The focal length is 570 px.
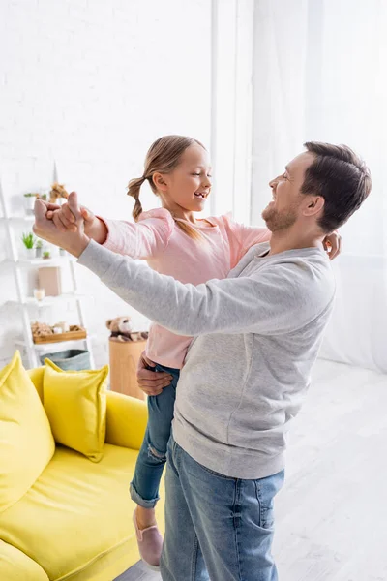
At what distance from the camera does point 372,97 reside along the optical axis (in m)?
4.34

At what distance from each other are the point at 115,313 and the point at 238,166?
1.78 m

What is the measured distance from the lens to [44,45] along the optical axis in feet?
11.9

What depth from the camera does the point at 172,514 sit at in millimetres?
1292

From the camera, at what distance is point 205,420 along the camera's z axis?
3.76ft

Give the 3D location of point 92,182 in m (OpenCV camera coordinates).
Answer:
(-0.71, -0.76, 4.00)

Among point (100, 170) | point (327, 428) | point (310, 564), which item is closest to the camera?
point (310, 564)

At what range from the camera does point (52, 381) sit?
2195 millimetres

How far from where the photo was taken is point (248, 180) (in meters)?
5.16

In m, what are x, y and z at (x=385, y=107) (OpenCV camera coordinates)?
(1.45, -1.39, 4.31)

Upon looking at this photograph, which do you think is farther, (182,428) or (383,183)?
(383,183)

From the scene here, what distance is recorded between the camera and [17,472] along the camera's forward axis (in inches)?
72.5

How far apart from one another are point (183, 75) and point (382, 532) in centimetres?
363

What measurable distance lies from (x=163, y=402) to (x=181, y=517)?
29 cm

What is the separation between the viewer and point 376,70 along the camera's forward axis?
4262mm

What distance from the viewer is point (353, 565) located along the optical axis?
2.06 m

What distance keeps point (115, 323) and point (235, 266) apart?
2.27 meters

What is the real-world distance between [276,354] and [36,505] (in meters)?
1.10

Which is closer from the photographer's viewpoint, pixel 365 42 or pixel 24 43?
pixel 24 43

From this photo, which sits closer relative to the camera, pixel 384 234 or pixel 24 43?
pixel 24 43

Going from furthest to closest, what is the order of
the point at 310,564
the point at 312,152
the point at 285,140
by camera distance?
1. the point at 285,140
2. the point at 310,564
3. the point at 312,152

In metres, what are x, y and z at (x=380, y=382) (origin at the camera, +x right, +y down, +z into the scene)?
(1.39, 0.68, 4.23)

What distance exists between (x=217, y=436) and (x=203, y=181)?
62cm
